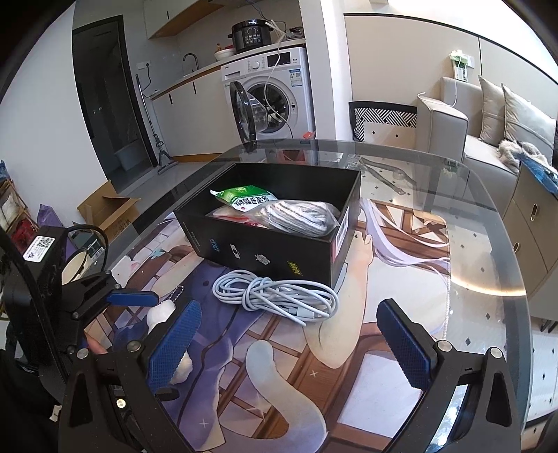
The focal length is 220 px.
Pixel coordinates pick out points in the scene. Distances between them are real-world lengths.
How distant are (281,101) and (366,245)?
4.018 ft

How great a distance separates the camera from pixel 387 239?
236 mm

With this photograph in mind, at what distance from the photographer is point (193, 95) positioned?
1.385 meters

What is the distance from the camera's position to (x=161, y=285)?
0.231 metres

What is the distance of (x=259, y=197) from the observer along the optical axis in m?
0.259

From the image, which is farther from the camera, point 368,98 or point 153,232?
point 368,98

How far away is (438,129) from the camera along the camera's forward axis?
26.17 inches

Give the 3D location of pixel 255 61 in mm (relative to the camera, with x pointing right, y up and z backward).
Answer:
(-207, 1095, -943)

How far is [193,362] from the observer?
15.8 cm

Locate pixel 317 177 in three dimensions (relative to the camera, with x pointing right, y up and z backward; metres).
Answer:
(0.033, 0.076, -0.244)

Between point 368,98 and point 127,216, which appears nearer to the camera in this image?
point 127,216

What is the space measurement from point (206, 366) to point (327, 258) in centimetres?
14.0

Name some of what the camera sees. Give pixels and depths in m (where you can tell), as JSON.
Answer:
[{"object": "round glass table", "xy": [488, 223]}, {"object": "cardboard box", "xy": [108, 209], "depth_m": 1.044}, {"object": "washing machine", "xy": [276, 97], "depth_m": 1.093}, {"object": "printed mat", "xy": [393, 244], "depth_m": 0.229}, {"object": "cable", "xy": [276, 296]}, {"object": "sofa", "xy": [465, 110]}]

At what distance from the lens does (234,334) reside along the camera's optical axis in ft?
0.585

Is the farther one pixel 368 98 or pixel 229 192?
pixel 368 98

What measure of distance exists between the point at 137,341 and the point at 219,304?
144mm

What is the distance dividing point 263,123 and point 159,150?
5.072 ft

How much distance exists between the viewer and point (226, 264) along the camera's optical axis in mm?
237
